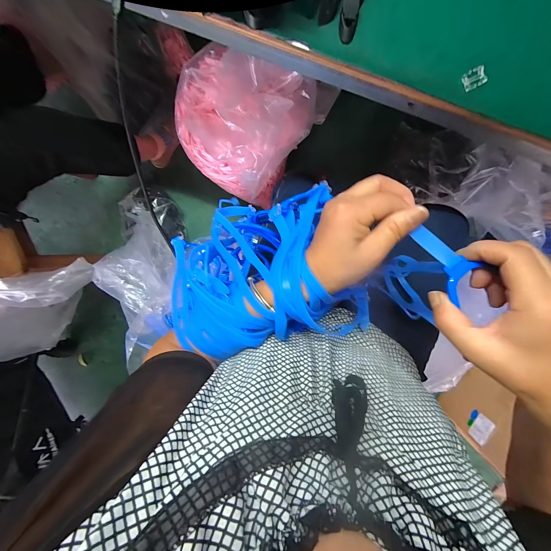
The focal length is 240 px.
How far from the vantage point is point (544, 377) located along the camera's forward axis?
0.162 m

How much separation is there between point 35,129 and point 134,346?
0.787 m

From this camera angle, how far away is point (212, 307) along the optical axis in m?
0.260

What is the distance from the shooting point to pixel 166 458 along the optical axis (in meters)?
0.153

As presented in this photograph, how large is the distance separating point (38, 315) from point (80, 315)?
18.0 cm

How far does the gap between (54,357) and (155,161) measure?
915 millimetres

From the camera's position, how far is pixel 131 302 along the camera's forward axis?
684mm

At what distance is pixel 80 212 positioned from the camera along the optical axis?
109.7cm

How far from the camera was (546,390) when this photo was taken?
16.4 cm

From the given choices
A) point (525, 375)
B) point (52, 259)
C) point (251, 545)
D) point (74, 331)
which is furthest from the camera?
point (74, 331)

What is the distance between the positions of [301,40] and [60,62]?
0.980 m

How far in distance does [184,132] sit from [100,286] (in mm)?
523

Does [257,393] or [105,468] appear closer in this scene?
[105,468]

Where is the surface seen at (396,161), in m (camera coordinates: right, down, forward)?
(0.419, -0.394, 0.840)

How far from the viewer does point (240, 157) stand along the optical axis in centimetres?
66.7

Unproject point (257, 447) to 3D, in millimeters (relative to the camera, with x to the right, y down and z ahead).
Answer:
(-13, 118, 168)

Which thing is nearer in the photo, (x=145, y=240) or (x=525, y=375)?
(x=525, y=375)

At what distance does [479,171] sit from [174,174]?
104.0 cm

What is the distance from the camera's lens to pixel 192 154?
0.782 metres

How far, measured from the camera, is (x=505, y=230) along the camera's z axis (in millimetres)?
775

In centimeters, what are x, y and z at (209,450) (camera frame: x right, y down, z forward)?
(-4.3, 11.5, 16.0)

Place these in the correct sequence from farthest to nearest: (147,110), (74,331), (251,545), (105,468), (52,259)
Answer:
1. (74,331)
2. (147,110)
3. (52,259)
4. (105,468)
5. (251,545)

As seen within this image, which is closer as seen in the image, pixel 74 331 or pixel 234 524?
pixel 234 524
